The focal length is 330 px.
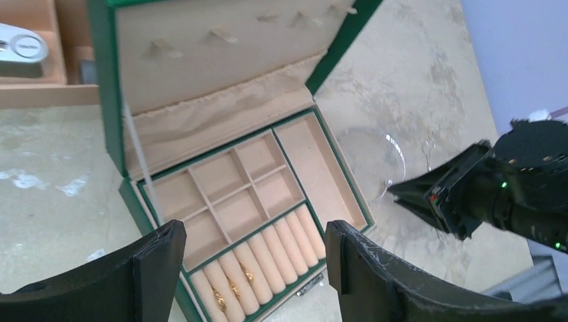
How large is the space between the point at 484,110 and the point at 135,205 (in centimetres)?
71.8

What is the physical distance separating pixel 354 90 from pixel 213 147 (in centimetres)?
28.9

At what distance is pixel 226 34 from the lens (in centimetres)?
21.6

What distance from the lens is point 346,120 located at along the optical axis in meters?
0.492

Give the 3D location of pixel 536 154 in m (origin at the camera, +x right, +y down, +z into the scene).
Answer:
(0.196, -0.005, 0.258)

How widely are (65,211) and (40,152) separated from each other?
5.7 centimetres

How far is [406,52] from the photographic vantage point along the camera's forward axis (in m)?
0.610

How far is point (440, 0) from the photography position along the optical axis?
720 mm

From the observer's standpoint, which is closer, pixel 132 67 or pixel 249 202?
pixel 132 67

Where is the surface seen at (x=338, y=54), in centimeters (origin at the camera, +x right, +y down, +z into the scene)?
(5.5, -10.8, 33.9)

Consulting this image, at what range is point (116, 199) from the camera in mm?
312

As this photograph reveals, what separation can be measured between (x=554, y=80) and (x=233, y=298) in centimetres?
75.7

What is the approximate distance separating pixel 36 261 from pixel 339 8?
1.102 ft

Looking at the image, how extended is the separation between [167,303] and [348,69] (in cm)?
46.9

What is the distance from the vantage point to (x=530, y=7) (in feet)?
2.305

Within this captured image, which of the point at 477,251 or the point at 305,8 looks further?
the point at 477,251

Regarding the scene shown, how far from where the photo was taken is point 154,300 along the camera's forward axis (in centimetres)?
10.6

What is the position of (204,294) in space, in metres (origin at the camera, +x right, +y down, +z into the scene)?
(-0.069, 0.115, 0.278)

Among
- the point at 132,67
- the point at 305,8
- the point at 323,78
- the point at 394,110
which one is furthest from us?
the point at 394,110

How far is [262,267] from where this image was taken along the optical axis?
0.315m

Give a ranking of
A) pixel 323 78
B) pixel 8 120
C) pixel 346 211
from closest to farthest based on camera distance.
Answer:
pixel 8 120 → pixel 323 78 → pixel 346 211

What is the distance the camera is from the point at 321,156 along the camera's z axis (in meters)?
0.398

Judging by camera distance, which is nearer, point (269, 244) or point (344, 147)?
point (269, 244)
